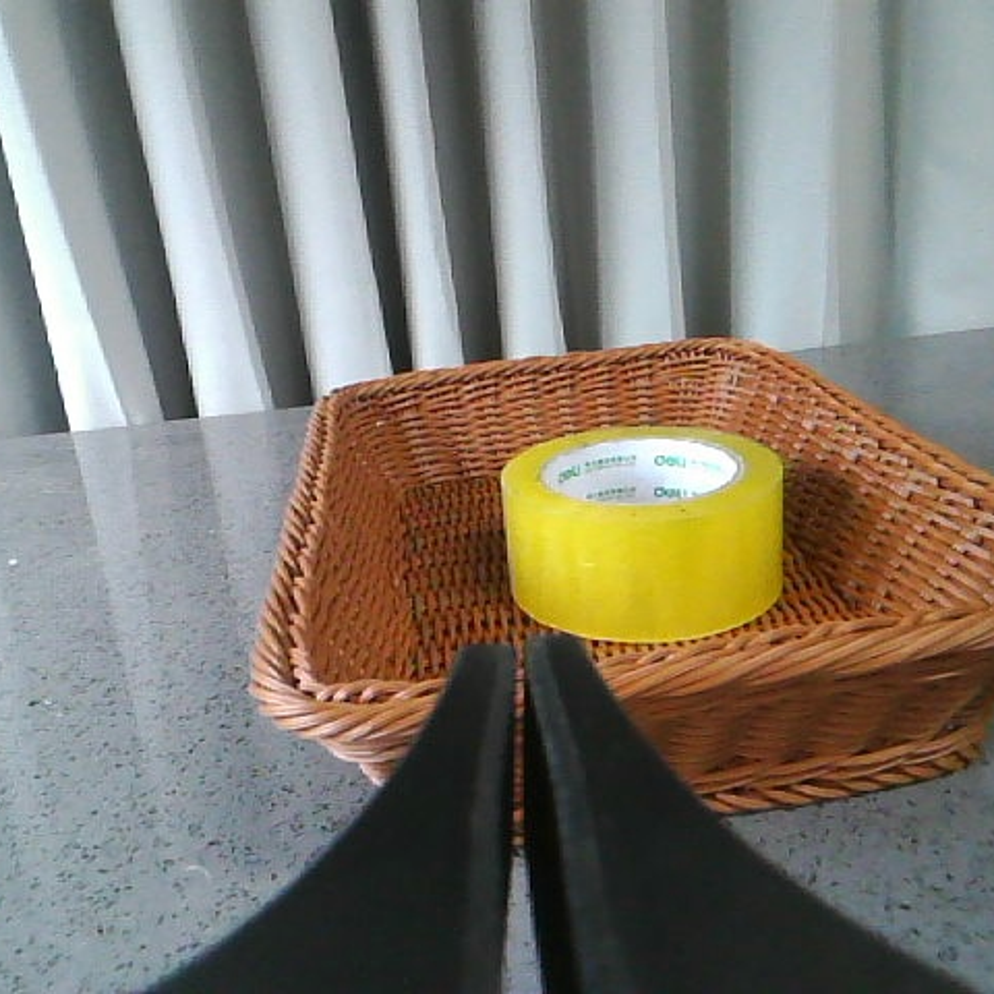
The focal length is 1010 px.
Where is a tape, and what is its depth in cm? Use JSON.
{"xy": [645, 531], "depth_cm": 35.4}
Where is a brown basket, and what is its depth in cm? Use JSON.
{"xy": [868, 686], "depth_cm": 26.0}
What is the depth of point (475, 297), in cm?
77.9
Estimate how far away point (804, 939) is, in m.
0.06
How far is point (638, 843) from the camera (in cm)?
7.2
